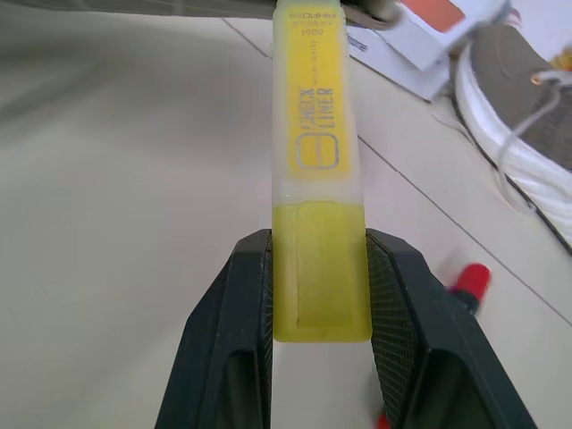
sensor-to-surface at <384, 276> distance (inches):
2.9
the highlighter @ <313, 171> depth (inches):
3.8
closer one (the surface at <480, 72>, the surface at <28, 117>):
surface at <28, 117>
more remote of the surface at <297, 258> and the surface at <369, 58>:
surface at <369, 58>
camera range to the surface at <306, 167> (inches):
3.8
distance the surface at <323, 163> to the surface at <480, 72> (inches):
11.3
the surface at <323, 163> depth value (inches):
3.9
